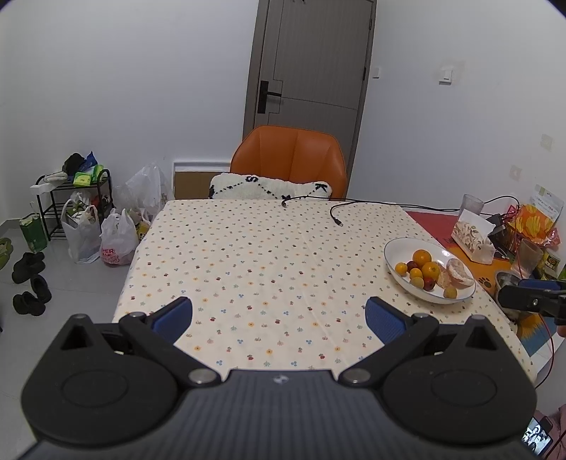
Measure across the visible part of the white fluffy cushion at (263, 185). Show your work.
True size ≈ 47.1 cm
Edges: (210, 185), (331, 187)
Apparent size = √((331 - 210)² + (187 - 185)²) = 121 px
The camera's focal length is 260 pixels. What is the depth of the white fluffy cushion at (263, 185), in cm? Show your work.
Distance from the camera = focal length × true size / apparent size = 260 × 47.1 / 121 = 101.2 cm
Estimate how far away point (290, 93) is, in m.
1.652
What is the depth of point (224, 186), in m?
0.986
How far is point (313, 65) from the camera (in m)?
1.569
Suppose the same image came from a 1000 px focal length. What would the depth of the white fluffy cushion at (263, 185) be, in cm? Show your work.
Distance from the camera = focal length × true size / apparent size = 1000 × 47.1 / 121 = 389.3 cm
